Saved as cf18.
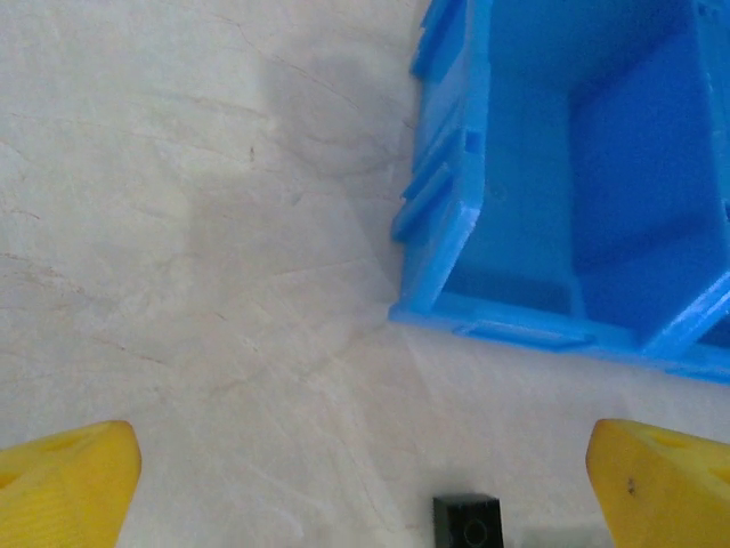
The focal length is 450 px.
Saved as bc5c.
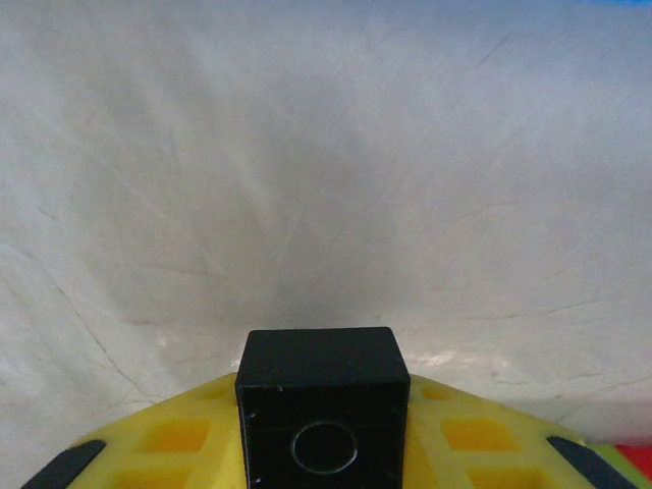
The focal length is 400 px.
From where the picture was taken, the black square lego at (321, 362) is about 80 mm away.
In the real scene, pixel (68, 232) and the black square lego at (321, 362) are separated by 73 mm, point to point.
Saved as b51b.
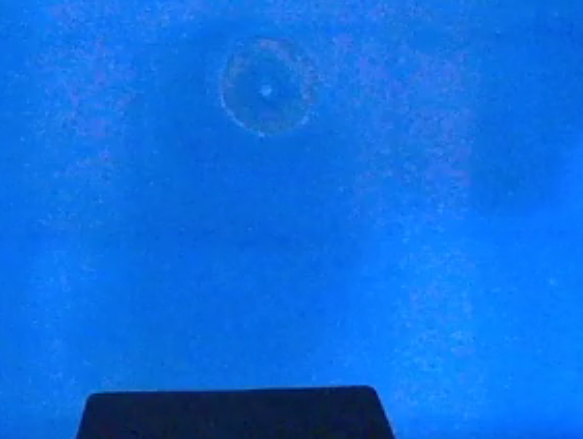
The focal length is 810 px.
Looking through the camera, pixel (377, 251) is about 139 mm away.
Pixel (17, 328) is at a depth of 136 mm.
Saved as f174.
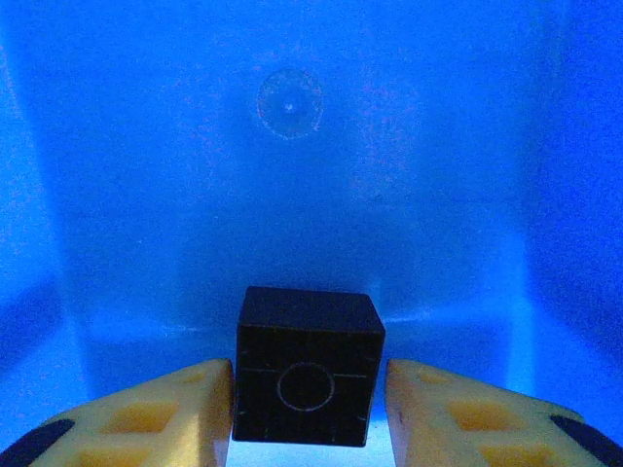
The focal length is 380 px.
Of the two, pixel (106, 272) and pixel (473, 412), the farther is pixel (106, 272).
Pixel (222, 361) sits 86 mm from the camera.
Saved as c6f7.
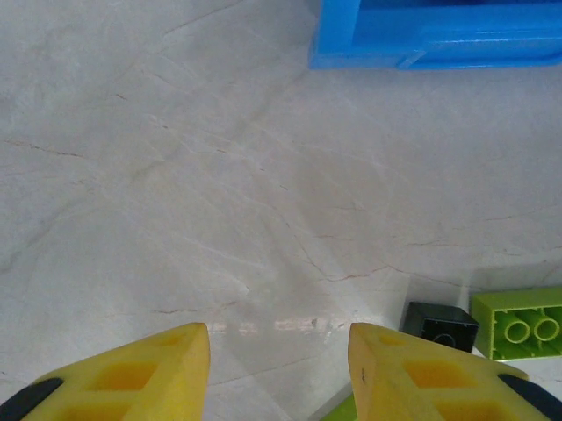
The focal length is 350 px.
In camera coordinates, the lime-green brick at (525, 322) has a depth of 189 mm.
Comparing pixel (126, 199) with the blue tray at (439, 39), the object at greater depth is pixel (126, 199).
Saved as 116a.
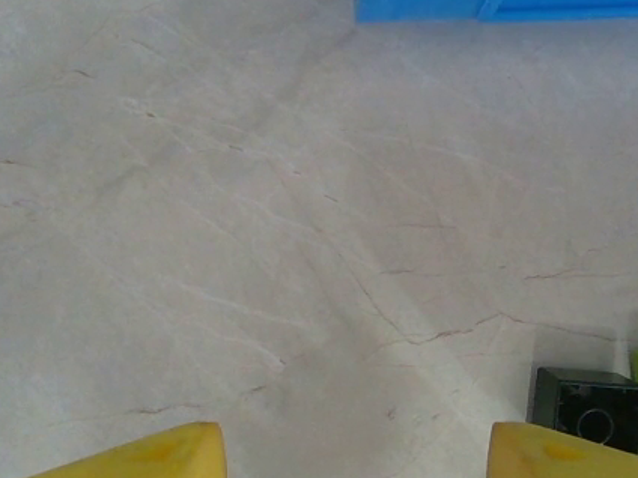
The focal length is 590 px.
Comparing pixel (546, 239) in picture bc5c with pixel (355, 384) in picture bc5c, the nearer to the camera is pixel (355, 384) in picture bc5c.
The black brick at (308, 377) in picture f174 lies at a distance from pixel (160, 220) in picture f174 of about 52 mm.
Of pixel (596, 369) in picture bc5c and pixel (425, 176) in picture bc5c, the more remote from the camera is pixel (596, 369) in picture bc5c.
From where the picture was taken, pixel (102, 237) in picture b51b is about 135 mm away.
